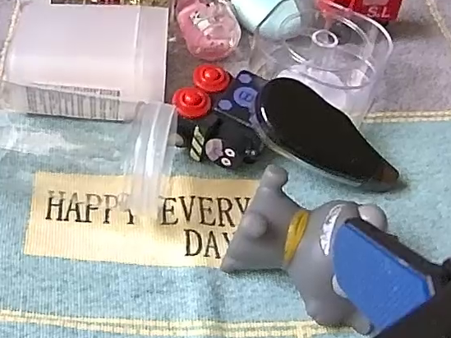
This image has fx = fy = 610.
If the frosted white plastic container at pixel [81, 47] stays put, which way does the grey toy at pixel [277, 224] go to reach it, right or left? Left.
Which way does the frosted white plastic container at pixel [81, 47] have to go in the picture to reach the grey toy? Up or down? Down.
